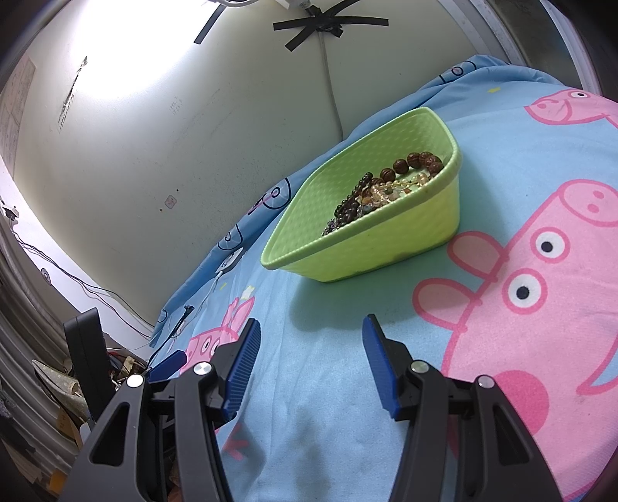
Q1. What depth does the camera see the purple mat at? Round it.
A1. Not in this picture

